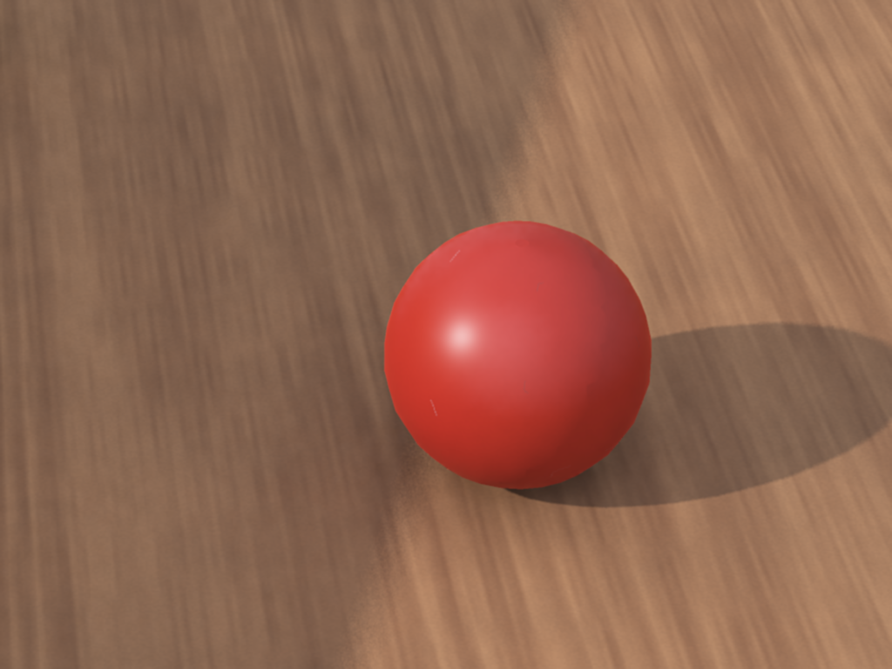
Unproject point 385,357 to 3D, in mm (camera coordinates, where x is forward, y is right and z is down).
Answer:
(615, -13, 5)

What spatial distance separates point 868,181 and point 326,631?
21.6 centimetres

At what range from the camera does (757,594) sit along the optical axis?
59.9 cm

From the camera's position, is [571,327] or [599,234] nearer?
[571,327]

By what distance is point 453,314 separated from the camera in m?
0.595

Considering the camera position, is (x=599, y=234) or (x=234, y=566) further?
(x=599, y=234)

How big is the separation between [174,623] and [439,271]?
0.296ft

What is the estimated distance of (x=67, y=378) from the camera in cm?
65.7

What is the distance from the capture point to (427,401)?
0.599 m

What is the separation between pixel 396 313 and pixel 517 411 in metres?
0.036

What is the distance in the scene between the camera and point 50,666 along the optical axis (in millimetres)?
578

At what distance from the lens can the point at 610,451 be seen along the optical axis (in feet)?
2.016

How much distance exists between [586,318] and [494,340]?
2.0 centimetres

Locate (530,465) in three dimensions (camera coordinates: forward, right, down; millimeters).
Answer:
(601, 17, 27)

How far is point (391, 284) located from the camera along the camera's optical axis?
0.689 meters

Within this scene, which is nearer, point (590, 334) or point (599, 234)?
point (590, 334)

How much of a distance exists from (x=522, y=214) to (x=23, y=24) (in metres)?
0.161

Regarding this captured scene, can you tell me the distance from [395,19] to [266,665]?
0.864ft

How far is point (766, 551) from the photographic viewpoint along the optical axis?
2.004 feet

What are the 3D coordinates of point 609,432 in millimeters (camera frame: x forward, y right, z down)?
(604, 34, 20)

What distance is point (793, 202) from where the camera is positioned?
0.722 meters
